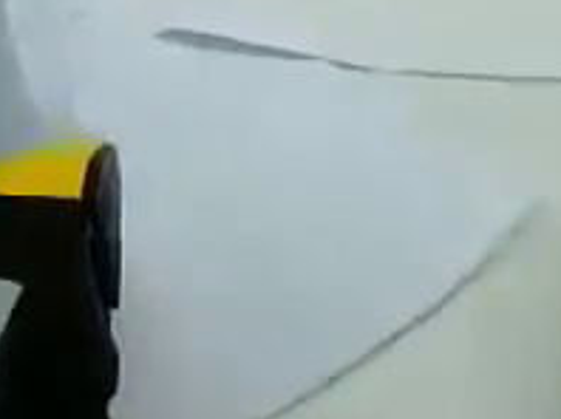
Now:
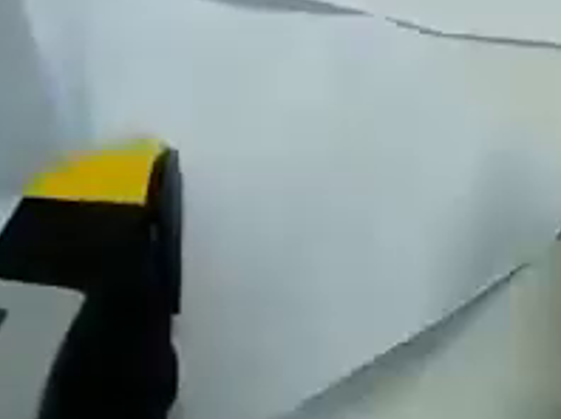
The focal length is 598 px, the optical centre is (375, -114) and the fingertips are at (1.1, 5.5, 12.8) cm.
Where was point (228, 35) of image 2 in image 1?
[196, 78]
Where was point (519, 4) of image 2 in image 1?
[464, 37]
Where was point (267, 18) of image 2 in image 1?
[231, 63]
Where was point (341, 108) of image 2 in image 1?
[301, 145]
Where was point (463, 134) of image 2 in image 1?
[409, 165]
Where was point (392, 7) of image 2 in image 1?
[339, 47]
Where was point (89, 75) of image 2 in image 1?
[75, 114]
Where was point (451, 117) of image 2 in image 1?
[399, 150]
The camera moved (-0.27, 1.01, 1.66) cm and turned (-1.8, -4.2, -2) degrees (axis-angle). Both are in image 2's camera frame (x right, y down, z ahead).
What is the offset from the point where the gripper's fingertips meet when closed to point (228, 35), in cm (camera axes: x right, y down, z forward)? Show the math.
In image 1: (196, 78)
Lens distortion: too large to triangulate
Depth ≈ 17.7 cm
Right of the camera ≈ -4.6 cm
Down from the camera ≈ 4.6 cm
Offset = (right, down, depth) - fingertips = (-4.6, 4.6, 17.7) - (1.1, 5.5, 12.8) = (-5.7, -0.9, 4.9) cm
Is that point where the fingertips would close? no
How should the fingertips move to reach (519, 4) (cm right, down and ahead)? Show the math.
In image 1: (464, 37)
Lens distortion: small
Corrected for the turn = (464, 37) rotated by (1.8, 4.2, 2) degrees = (503, 23)
Shift in y = 23 - 4 = 19 px
Pixels from centre = 23 - (-114) = 137 px
Depth = (focal length * move down - pixels from centre * move ahead) / shift = (598 * 1.01 - 137 * 1.66) / 19 = (603.98 - 227.42) / 19 = 376.56 / 19 = 19.8 cm
Right of the camera ≈ 4.9 cm
Down from the camera ≈ 4.0 cm
Offset = (right, down, depth) - fingertips = (4.9, 4.0, 19.8) - (1.1, 5.5, 12.8) = (3.8, -1.5, 7.0) cm
Is that point where the fingertips would close? no
